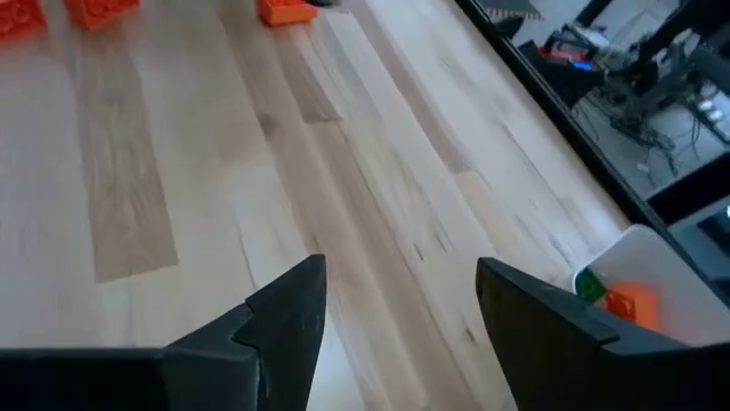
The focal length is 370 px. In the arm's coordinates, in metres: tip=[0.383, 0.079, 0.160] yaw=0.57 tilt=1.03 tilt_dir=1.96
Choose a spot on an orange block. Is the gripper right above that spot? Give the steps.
Orange block: at (24, 23)
Where the gripper would land: (310, 385)
Gap right in the picture ≈ -0.264 m
Gap up in the picture ≈ 0.246 m
Picture right, in the arm's axes = (cos(yaw), sin(yaw)) = (cos(0.57), sin(0.57)) = (0.842, 0.540)
Picture up, in the arm's axes = (-sin(yaw), cos(yaw)) = (-0.540, 0.842)
Move = gap right × picture right + gap up × picture up = -0.264 × (0.842, 0.540) + 0.246 × (-0.540, 0.842) = (-0.355, 0.065) m
Target = tip + move = (0.383, 0.079) + (-0.355, 0.065) = (0.028, 0.144) m
Distance to move = √((-0.355)² + 0.065²) = 0.361 m
Lined up (within 0.02 m)? 0.361 ≥ 0.02, so no
